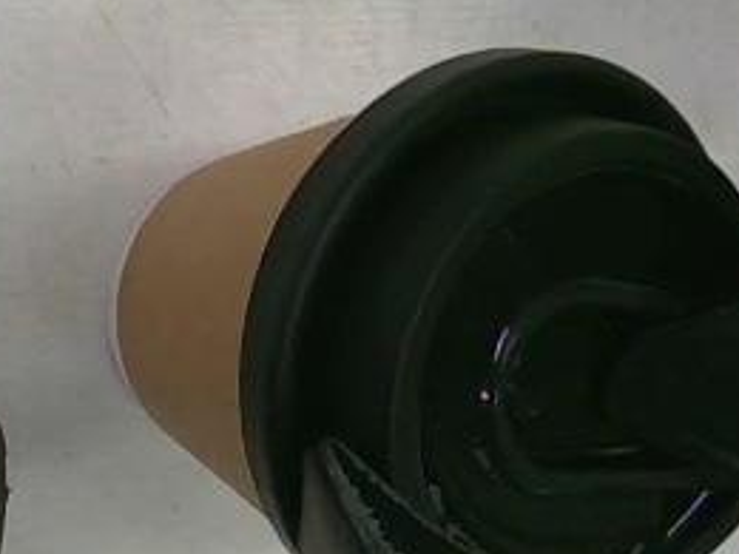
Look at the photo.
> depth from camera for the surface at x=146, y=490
Looks like 236 millimetres.
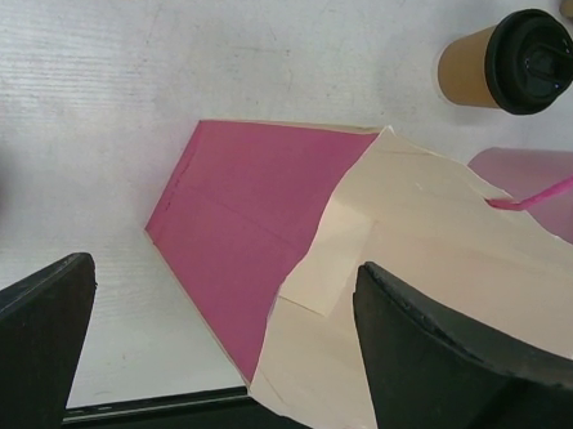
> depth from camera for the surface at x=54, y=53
Looks like 374 millimetres.
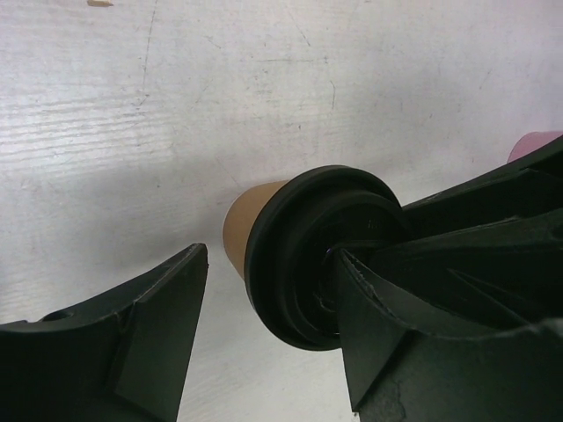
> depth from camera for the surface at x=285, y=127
Looks like 245 millimetres.
